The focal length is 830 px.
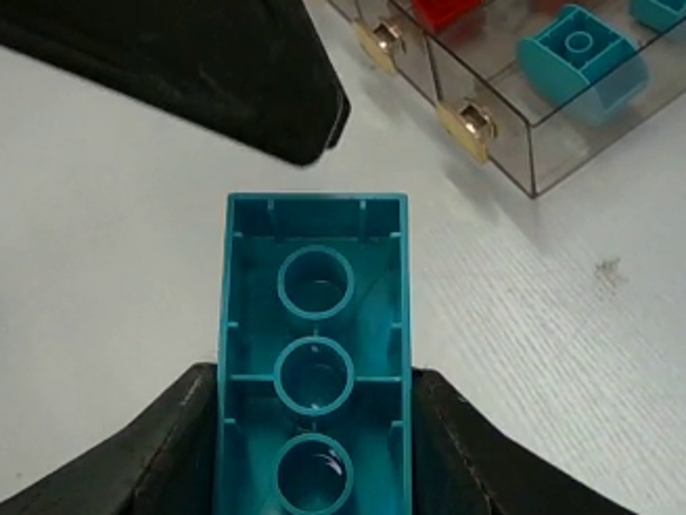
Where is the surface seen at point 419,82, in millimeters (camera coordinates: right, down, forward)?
(43, -99, 470)

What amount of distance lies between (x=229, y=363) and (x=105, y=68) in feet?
0.162

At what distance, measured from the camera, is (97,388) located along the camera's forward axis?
0.437 meters

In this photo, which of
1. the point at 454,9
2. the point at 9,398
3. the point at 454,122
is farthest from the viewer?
the point at 454,9

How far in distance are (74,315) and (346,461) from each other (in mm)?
375

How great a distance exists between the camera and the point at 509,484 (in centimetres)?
8.9

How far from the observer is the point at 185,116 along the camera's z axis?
0.119 meters

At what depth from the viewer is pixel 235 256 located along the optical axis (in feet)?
0.469

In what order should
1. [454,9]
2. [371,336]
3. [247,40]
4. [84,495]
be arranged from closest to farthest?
[84,495]
[247,40]
[371,336]
[454,9]

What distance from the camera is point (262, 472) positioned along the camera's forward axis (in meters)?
0.130

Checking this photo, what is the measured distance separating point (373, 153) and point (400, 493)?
0.356m

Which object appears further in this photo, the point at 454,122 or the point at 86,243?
the point at 86,243

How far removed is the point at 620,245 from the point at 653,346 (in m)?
0.054

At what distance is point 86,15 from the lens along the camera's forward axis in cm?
11.4

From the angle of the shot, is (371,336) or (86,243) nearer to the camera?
(371,336)

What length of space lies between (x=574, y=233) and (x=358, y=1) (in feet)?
0.595

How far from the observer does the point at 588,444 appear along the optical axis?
1.192 ft

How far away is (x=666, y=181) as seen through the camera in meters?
0.418

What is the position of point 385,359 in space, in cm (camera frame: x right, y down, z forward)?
(0.7, 1.7, 13.8)

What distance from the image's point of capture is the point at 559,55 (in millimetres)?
436

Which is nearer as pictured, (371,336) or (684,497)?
(371,336)

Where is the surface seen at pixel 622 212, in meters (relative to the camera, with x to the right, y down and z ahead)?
(0.139, -0.022, 0.416)

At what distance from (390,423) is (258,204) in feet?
0.143
